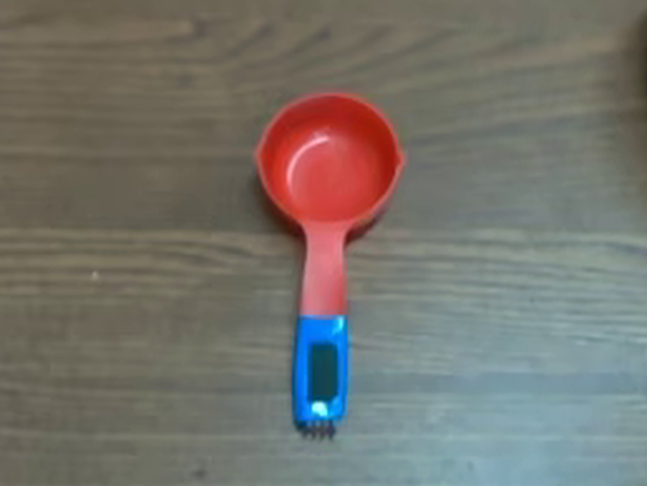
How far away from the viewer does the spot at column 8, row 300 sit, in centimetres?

39.4

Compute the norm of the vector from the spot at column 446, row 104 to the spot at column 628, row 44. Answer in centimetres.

10.9

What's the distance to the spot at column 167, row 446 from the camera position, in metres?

0.362

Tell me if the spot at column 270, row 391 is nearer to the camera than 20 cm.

no

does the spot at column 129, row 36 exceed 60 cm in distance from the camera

no

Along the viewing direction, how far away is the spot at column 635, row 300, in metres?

0.376

